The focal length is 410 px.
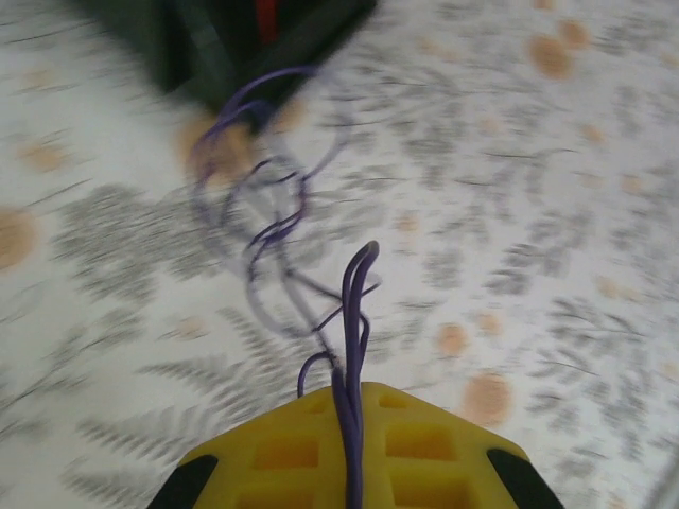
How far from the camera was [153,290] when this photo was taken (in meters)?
0.190

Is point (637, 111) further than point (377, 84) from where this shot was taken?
Yes

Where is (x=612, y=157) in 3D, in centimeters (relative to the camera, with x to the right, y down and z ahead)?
(20.1, -7.3, 30.5)

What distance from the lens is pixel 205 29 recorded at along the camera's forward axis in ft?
0.564

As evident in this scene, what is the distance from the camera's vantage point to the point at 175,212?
20.2cm

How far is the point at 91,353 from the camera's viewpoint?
17.7 centimetres

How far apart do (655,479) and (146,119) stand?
1.160ft

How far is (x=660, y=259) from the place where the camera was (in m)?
0.293

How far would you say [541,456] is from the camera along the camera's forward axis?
0.747 ft

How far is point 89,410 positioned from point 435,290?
0.578 ft

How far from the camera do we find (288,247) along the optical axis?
214 millimetres

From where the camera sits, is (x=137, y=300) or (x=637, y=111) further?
(x=637, y=111)

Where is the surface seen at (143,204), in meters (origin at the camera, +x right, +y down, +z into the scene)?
(-0.096, -0.025, 0.198)

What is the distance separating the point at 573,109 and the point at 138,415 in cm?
34.0

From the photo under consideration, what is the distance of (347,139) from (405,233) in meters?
0.065

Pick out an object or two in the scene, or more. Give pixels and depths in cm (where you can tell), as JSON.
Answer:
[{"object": "black bin", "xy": [213, 44], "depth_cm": 17.6}, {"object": "thin purple cable", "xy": [355, 319]}]

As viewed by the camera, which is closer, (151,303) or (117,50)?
(151,303)

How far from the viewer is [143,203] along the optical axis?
19.8 centimetres
